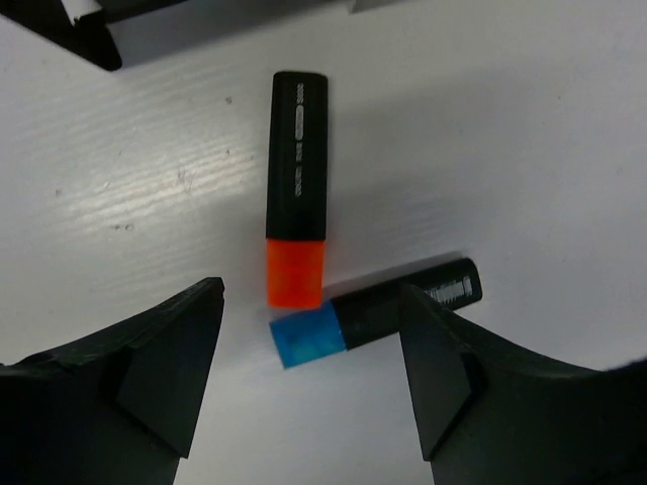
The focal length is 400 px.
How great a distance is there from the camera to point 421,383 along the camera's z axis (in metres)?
0.111

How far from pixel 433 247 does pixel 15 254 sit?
0.649ft

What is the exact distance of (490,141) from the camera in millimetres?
192

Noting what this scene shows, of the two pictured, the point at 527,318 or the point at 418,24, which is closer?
the point at 418,24

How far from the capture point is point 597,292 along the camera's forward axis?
0.701 feet

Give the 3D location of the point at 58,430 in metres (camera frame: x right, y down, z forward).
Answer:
(-0.041, 0.028, 0.060)

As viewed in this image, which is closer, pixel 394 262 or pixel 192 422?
pixel 192 422

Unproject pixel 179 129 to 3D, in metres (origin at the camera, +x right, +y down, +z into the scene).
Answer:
(-0.065, -0.052, 0.177)

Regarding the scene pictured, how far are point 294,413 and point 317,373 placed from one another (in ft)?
0.086

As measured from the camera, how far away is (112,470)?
0.078m

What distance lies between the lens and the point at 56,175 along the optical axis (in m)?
0.176

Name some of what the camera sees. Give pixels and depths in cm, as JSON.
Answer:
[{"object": "blue-ended highlighter", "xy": [374, 311], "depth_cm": 18.7}, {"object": "desk", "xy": [526, 152], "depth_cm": 19.5}]

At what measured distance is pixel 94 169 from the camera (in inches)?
6.98

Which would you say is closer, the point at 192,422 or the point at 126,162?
the point at 192,422

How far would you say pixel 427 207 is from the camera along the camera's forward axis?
19.5 centimetres

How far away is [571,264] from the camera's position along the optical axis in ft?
0.685

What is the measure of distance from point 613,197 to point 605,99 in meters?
0.050
